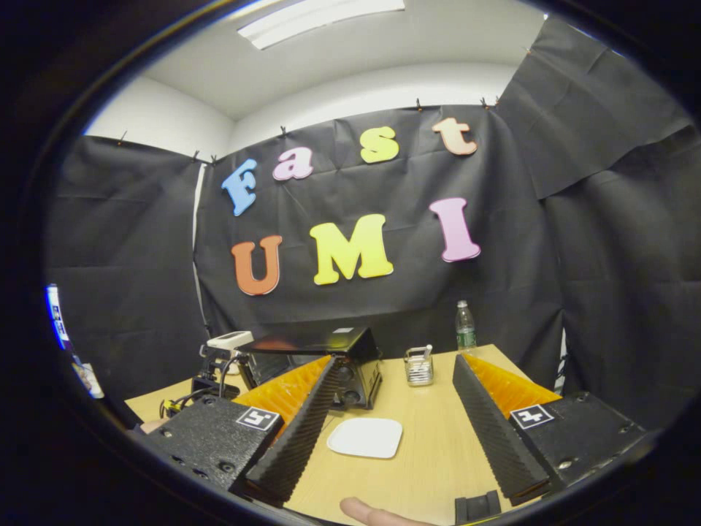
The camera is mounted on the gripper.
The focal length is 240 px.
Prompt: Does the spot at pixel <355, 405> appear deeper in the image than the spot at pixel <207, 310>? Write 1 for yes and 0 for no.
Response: 0

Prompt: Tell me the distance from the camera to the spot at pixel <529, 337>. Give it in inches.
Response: 28.9

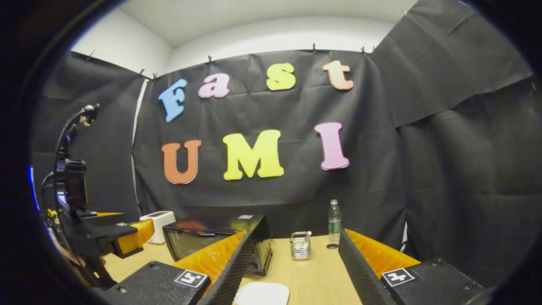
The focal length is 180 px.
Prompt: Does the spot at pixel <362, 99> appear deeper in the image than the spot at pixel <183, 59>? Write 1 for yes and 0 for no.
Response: 0

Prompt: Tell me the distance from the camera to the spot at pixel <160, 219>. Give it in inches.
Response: 30.9

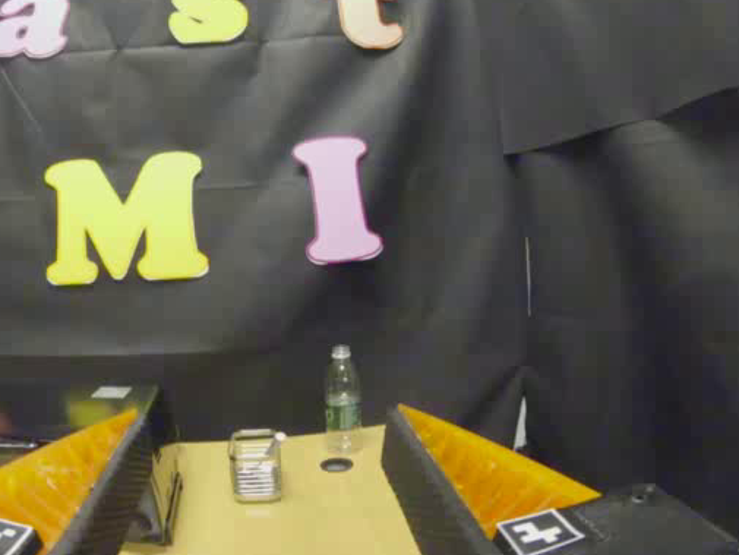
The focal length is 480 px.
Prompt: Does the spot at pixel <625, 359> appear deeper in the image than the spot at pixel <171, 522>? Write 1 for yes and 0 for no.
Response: 1

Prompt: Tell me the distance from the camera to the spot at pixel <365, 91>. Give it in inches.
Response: 41.4

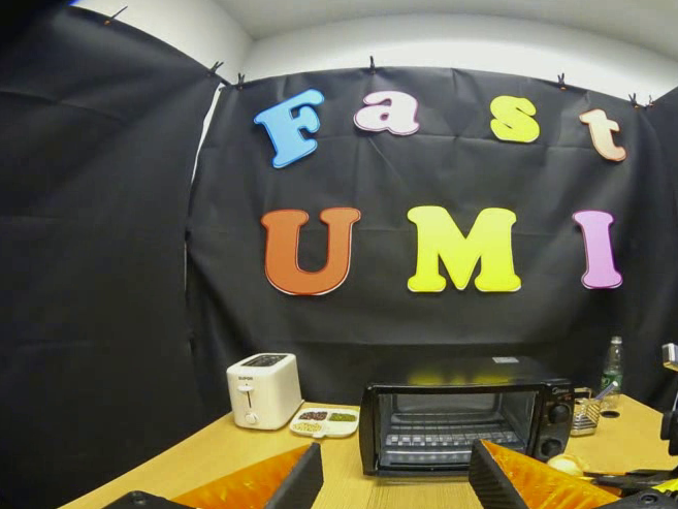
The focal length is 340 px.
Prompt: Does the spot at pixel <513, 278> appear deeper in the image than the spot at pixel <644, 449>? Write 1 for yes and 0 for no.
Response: 1

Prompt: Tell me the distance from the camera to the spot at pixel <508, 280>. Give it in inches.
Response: 34.8

